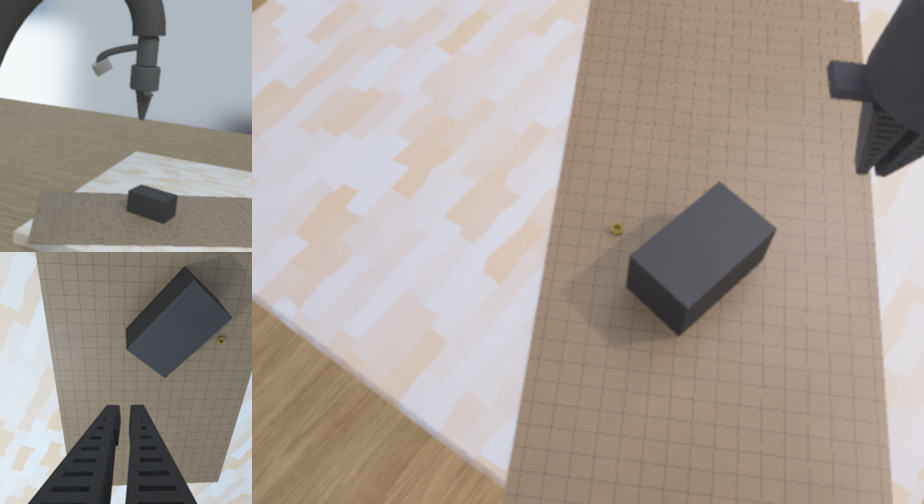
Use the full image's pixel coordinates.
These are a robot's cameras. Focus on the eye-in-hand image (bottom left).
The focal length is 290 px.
- From the camera, how far is the surface at (219, 261), in metres?
- Approximately 0.311 metres
- Quick check: how far is the box located at (175, 323) from the nut located at (220, 341), in metres?
- Approximately 0.100 metres
- Tell me how far into the scene the surface at (38, 414) sits, measured from the camera. Measure in metres.
- Approximately 0.434 metres
- Which has the larger distance to the camera, the box located at (175, 323) or the nut located at (220, 341)?
- The nut
- does the surface at (179, 359) sit further than 0.7 metres away from the lens
Answer yes or no.
- No
- How far is the surface at (128, 446) from where the picture was taken, in metres?
- Approximately 0.477 metres
- Tell which is farther away: the surface at (116, 490) or the surface at (197, 312).
- The surface at (116, 490)
